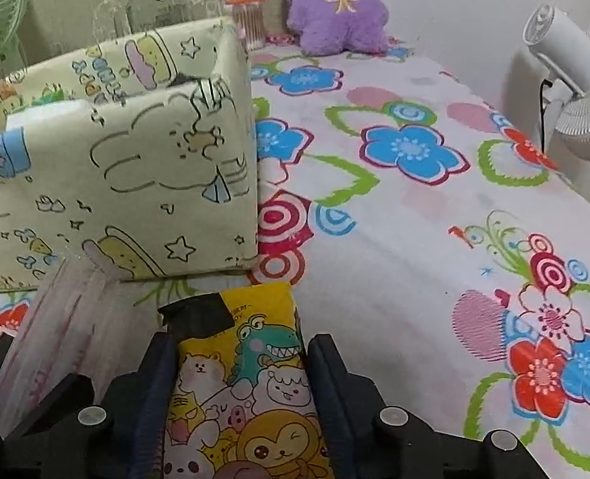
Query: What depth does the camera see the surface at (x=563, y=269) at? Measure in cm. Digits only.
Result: 17.4
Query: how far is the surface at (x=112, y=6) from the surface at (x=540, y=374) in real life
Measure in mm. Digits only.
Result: 671
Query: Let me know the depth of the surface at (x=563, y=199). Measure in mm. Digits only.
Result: 217
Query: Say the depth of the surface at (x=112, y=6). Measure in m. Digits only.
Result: 0.469
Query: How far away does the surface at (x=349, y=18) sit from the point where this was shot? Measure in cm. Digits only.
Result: 41.7
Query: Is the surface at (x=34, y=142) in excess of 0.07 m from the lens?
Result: Yes.
